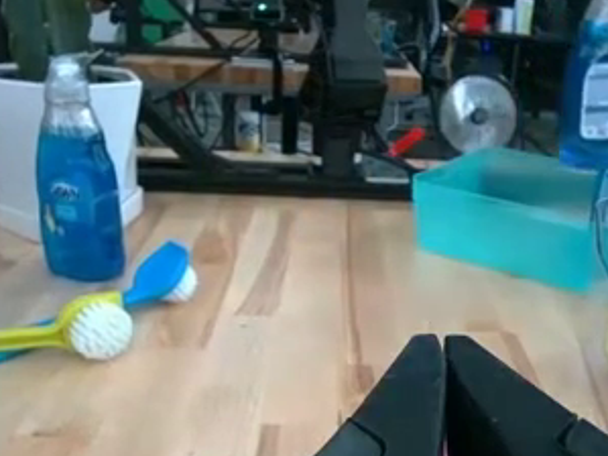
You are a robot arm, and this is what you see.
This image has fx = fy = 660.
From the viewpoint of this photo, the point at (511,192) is 69.4 cm away.
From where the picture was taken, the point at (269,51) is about 168.8 cm away.
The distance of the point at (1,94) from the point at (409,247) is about 37.0 cm.
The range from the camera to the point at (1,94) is 58.2 cm.
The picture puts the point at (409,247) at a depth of 62.6 cm.
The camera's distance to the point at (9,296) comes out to 52.1 cm.
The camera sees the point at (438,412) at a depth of 7.5 cm.
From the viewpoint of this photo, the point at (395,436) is 6.9 cm away.
